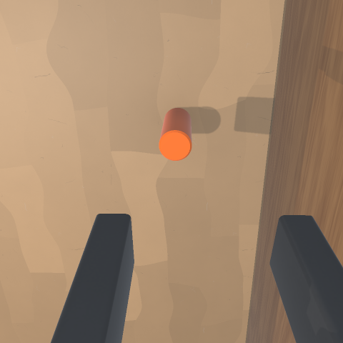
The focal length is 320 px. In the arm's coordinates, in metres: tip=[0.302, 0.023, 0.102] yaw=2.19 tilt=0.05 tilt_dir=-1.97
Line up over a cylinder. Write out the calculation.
Cylinder: at (176, 135)
Where the gripper would land: (194, 116)
Gap right in the picture ≈ -0.013 m
Gap up in the picture ≈ 0.003 m
Picture right, in the arm's axes = (cos(yaw), sin(yaw)) = (cos(2.19), sin(2.19)) = (-0.580, 0.814)
Picture up, in the arm's axes = (-sin(yaw), cos(yaw)) = (-0.814, -0.580)
Move = gap right · picture right + gap up · picture up = -0.013 · (-0.580, 0.814) + 0.003 · (-0.814, -0.580) = (0.005, -0.012) m
Target = tip + move = (0.302, 0.023) + (0.005, -0.012) = (0.307, 0.011) m
Length of the move = √(0.005² + (-0.012)²) = 0.013 m
Already lined up (within 0.02 m)? 0.013 < 0.02, so yes
